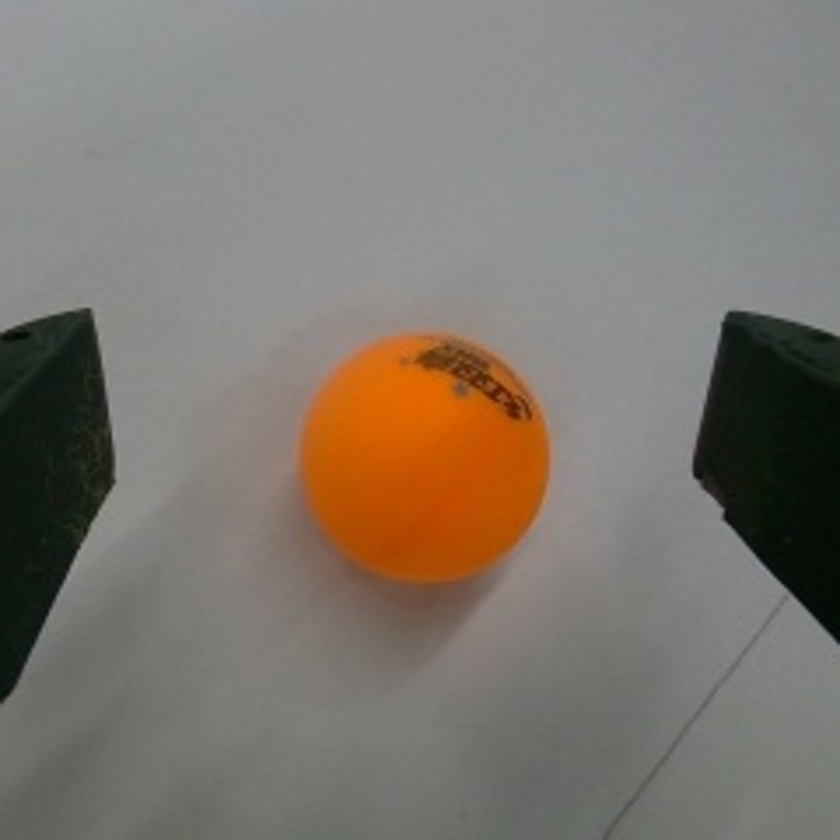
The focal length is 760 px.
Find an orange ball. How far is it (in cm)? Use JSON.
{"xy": [425, 460], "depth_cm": 10.8}
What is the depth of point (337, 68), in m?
0.177
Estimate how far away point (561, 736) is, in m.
0.130
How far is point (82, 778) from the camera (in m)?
0.117
